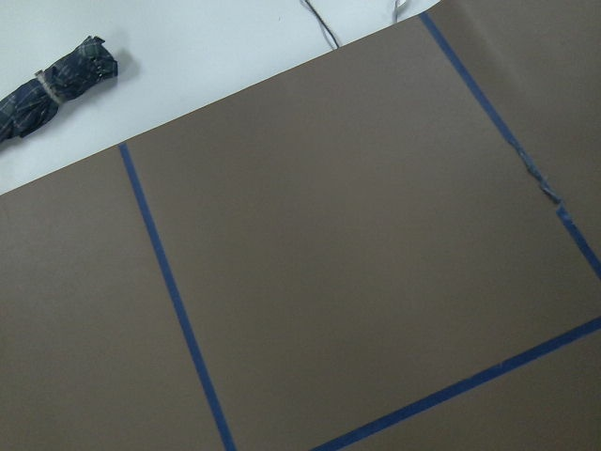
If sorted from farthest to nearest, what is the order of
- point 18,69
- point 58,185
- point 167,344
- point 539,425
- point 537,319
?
point 18,69 → point 58,185 → point 167,344 → point 537,319 → point 539,425

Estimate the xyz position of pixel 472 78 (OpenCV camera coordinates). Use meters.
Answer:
(0.197, -0.171, 0.500)

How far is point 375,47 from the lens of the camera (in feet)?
1.722

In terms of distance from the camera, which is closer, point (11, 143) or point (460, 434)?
point (460, 434)

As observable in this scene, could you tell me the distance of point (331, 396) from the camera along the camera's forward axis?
419 mm

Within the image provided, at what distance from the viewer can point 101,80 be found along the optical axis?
2.181 feet

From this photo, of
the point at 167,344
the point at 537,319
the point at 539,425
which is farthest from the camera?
the point at 167,344

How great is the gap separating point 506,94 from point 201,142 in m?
0.352

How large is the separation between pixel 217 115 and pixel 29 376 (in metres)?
0.349

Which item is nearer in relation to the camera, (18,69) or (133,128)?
(133,128)

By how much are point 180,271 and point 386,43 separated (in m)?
0.359

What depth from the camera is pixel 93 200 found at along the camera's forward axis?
1.657ft

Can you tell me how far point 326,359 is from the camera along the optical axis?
1.408 ft

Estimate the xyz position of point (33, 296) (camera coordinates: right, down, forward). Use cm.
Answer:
(-29.4, 7.5, 47.9)

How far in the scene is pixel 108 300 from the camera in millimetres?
469

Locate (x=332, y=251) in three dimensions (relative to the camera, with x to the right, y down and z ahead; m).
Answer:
(0.034, 0.025, 0.459)

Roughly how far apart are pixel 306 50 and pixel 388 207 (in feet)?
1.047

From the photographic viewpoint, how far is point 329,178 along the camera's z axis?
1.586 feet

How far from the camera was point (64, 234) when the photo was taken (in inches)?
19.56

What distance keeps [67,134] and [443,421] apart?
24.86 inches

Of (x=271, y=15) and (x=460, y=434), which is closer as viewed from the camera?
(x=460, y=434)

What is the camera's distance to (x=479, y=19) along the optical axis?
522 millimetres

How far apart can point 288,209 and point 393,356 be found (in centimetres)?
18.6
